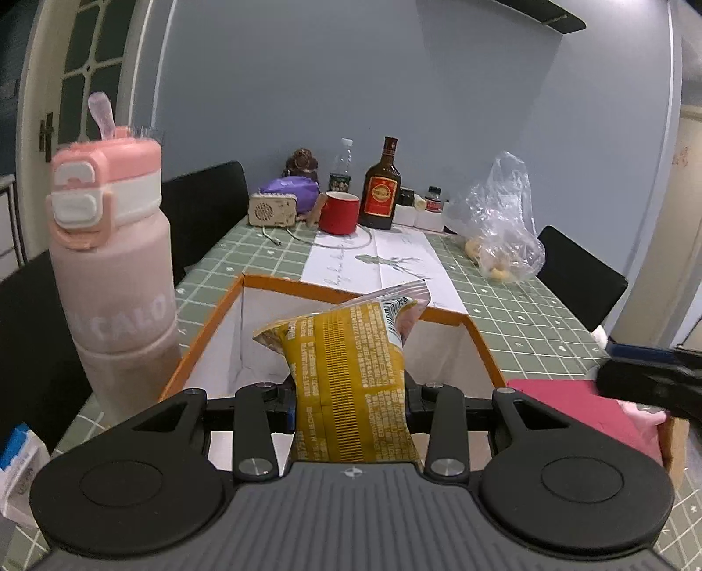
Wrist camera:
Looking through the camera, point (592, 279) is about 0.65 m away.
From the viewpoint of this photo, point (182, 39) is 0.72 m away.
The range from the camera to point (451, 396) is 0.09 m.
